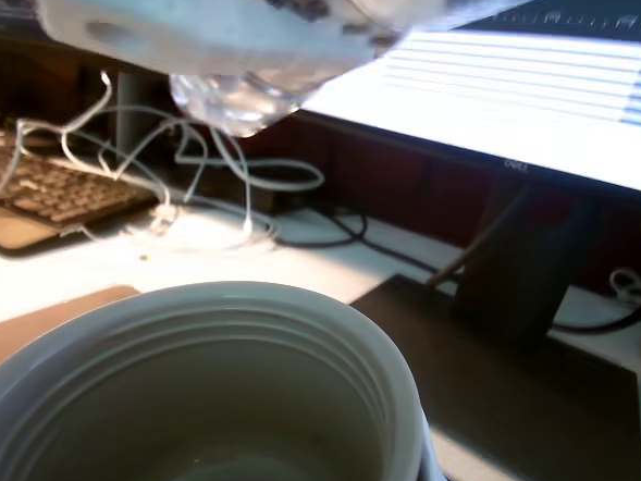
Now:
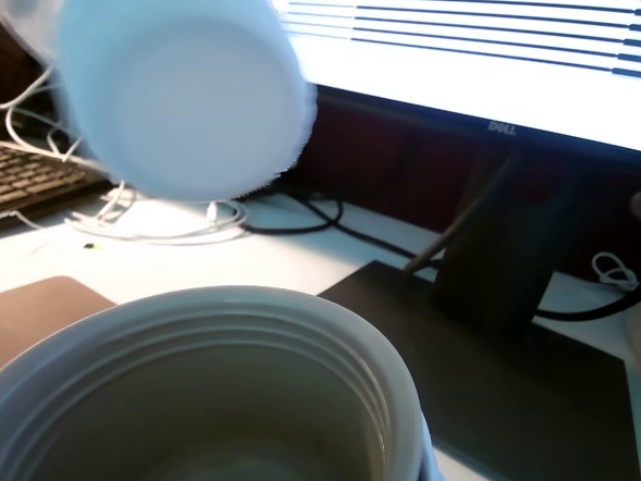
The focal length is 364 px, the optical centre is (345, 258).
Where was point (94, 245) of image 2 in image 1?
[147, 257]
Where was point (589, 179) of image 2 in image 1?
[598, 205]
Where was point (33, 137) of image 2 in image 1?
[85, 156]
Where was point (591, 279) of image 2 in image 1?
[608, 294]
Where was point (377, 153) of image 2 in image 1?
[400, 172]
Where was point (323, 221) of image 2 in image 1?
[349, 236]
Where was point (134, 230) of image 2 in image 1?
[179, 243]
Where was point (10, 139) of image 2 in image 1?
[65, 159]
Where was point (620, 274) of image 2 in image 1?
[638, 291]
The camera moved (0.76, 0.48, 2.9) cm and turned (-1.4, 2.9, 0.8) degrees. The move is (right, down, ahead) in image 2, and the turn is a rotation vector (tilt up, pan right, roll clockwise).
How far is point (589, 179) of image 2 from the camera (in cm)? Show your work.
Match in image 1: (598, 205)
Lens distortion: small
Corrected for the turn = (598, 205) rotated by (1.4, -2.9, -0.8) degrees = (572, 194)
Parallax in x = 572 − 589 = -17 px
Pixels from centre = 572 − 345 = 227 px
Depth = (focal length × move right − pixels from centre × move ahead) ÷ parallax = (364 × 0.76 − 227 × 2.9) ÷ (-17) = (276.64 − 658.3) ÷ (-17) = -381.66 ÷ (-17) = 22.5 cm
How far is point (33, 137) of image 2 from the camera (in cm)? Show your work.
Match in image 1: (85, 156)
Lens distortion: too large to triangulate
Depth by eye ≈ 49.9 cm
